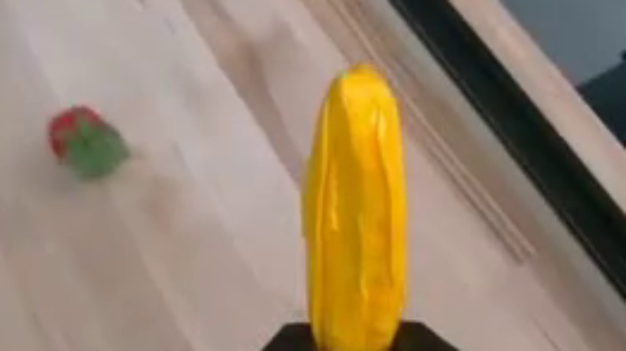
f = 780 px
Estimate how far from the lens the surface at [3, 182] is. [m] Just the number.
=> 0.438
Estimate the camera's range to the surface at [65, 79]. [m] Just the number.
=> 0.455
Is the surface at [5, 144] in excess of 0.2 metres from the lens? Return a boolean.
=> True
What distance is the surface at [218, 161] from the camera at in m? Just the number.
=> 0.420
how far the surface at [65, 79] from the surface at [3, 182]
[m] Just the number.
=> 0.070
How far away from the viewer does the surface at [201, 134] sit in m? Just the number.
=> 0.427
What distance separates the surface at [237, 75] from the camera in m? Just the number.
=> 0.437
